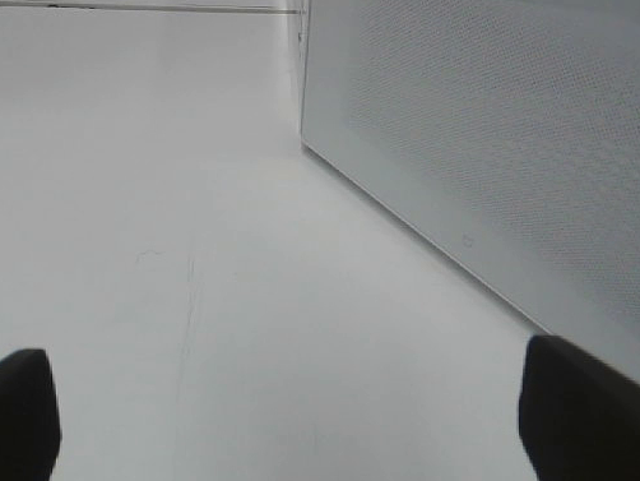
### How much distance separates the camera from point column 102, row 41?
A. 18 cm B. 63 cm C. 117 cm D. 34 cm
B. 63 cm

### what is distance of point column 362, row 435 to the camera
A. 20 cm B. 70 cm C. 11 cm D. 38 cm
D. 38 cm

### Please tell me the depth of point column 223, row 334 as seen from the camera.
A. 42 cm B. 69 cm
A. 42 cm

